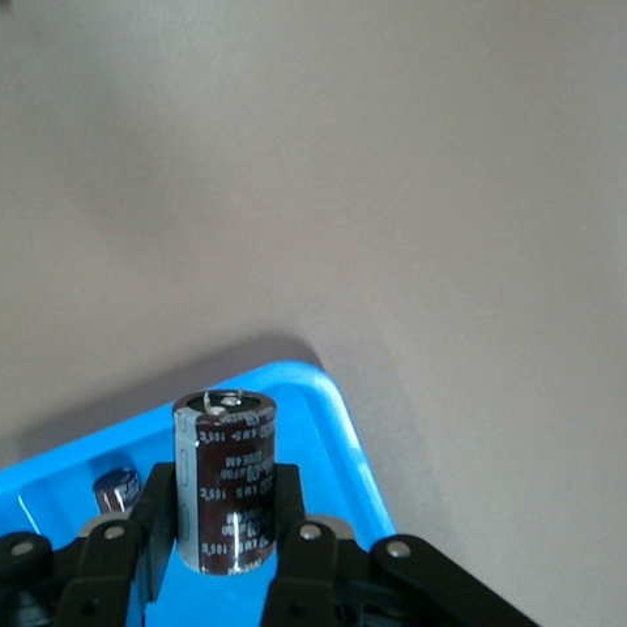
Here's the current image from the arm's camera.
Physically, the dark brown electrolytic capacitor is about 0.051 m in length.
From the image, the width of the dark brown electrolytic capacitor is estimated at 0.027 m.
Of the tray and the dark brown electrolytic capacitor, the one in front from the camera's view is the dark brown electrolytic capacitor.
